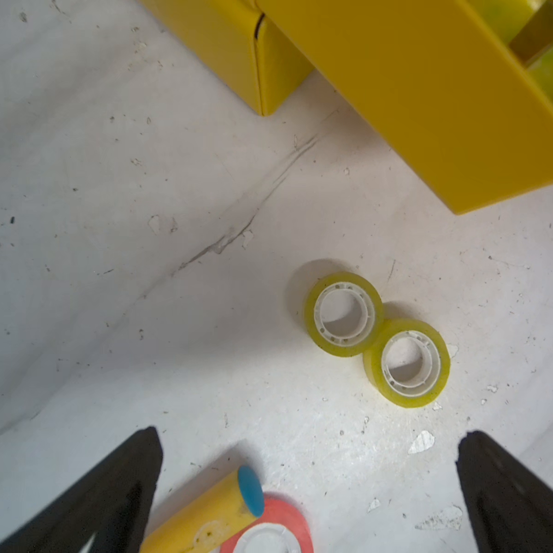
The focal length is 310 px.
Project the fingertip-to-yellow-green tape roll at <411, 385> vector onto the approach axis: how long is it? (Unit: centimetres) Roughly is fine. Say it as you would aloud.
=> eight centimetres
Is the pointing axis of your fingers within 5 centimetres of the yellow-green tape roll at <411, 385>?
=> no
